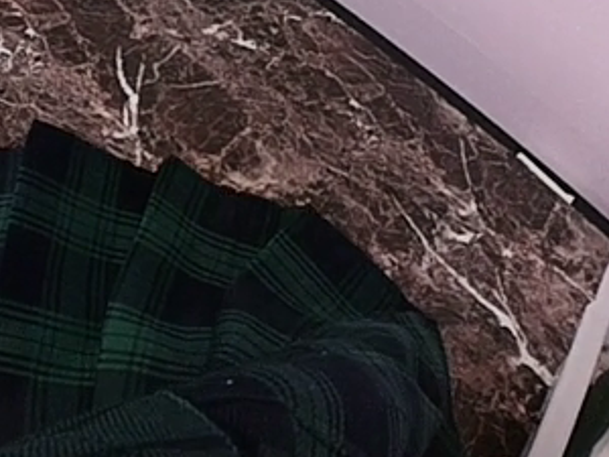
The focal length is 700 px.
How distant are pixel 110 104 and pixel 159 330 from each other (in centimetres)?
17.5

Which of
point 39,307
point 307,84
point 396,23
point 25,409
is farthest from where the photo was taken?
point 396,23

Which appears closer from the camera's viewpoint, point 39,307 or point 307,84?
point 39,307

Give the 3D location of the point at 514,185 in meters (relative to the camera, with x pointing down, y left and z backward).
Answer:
(-0.031, -0.165, -0.530)

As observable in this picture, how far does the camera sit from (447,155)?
525 mm

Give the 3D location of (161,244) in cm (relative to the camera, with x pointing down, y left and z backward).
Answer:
(1.0, 8.4, -40.4)

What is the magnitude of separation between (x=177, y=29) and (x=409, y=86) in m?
0.19

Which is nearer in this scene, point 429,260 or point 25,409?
point 25,409

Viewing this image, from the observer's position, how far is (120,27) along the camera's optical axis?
497 millimetres

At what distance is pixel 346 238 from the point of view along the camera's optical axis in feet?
1.49

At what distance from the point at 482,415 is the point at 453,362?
4.0 cm

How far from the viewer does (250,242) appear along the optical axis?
0.43 meters

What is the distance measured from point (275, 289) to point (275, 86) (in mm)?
172

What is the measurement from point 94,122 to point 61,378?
0.606 ft

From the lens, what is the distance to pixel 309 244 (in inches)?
17.26

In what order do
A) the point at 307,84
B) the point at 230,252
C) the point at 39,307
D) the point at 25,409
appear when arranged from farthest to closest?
the point at 307,84 → the point at 230,252 → the point at 39,307 → the point at 25,409

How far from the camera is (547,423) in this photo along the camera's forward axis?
32.3 cm

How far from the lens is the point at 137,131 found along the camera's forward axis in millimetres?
457

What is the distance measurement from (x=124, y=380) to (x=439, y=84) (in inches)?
14.14

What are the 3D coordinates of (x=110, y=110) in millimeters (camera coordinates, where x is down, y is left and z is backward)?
(-80, 133, -459)

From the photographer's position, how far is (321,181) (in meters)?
0.48

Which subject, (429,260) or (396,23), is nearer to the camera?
(429,260)

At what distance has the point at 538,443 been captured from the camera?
0.32 metres
